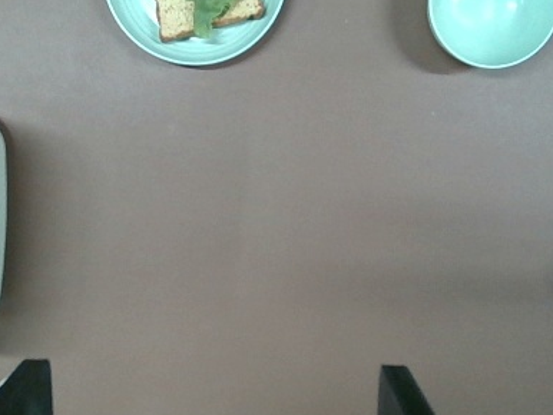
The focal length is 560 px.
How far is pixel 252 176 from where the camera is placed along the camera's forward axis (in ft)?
2.086

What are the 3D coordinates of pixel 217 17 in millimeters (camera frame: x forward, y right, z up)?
(577, -63, 201)

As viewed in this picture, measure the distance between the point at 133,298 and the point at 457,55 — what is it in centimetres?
45.3

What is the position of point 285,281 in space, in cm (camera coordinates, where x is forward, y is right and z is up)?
(65.6, 1.0, -8.6)

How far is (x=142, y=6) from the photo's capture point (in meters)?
0.589

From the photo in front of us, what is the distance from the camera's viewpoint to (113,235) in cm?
64.0

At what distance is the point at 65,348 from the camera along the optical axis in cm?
65.9

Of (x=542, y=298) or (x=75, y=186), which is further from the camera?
(x=542, y=298)

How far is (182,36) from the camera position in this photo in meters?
0.590

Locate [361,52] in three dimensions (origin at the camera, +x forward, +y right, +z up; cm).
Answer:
(61.9, 9.5, 17.4)

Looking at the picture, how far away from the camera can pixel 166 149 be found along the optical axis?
62.7cm

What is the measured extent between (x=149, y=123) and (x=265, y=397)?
353mm

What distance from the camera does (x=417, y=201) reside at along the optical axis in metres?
0.647

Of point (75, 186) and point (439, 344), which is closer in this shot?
point (75, 186)

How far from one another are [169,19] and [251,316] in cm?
35.1

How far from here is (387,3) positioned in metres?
0.611

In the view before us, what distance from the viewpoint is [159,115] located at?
621 mm

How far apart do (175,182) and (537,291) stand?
1.456 ft

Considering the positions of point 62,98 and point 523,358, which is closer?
point 62,98

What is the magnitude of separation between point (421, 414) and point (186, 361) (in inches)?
22.63

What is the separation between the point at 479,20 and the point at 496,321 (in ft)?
1.141
